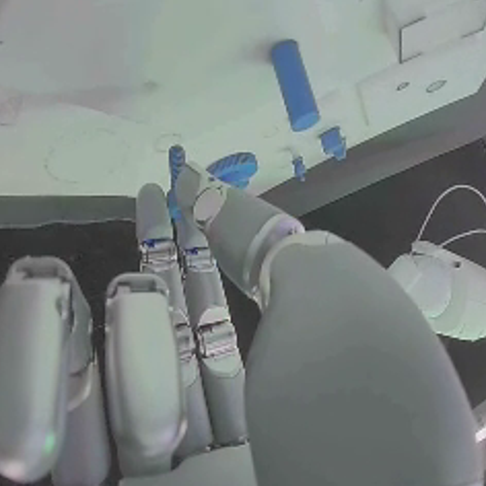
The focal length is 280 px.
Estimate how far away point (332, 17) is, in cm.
13.1
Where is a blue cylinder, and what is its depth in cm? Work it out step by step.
Location: (301, 106)
Opposite edges: (281, 41), (307, 128)
Apparent span = sqrt((307 - 281)^2 + (128 - 41)^2) = 91 px
True span: about 4.3 cm
Depth = focal length * true span / apparent span = 280 * 4.3 / 91 = 13.2 cm
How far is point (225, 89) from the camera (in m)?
0.171
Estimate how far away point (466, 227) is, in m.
0.649
